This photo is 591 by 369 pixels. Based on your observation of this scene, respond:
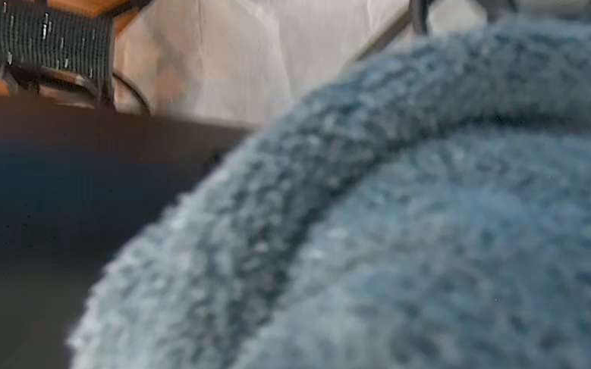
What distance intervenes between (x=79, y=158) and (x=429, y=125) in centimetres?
19.7

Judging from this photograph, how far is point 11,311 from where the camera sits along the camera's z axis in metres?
0.22

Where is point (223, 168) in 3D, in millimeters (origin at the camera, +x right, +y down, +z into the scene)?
(-7, -1, 64)

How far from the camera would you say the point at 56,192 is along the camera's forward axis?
224 millimetres

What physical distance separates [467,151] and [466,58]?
10 mm

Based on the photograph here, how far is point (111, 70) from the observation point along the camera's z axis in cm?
40.2

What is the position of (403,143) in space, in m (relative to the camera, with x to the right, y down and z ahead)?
(0.013, -0.004, 0.060)

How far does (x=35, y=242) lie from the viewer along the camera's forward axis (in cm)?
21.8

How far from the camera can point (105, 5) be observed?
1.767 feet

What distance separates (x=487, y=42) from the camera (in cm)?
5.9

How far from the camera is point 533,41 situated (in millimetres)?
58

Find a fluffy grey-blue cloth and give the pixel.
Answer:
(463,347)

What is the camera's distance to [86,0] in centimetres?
53.5
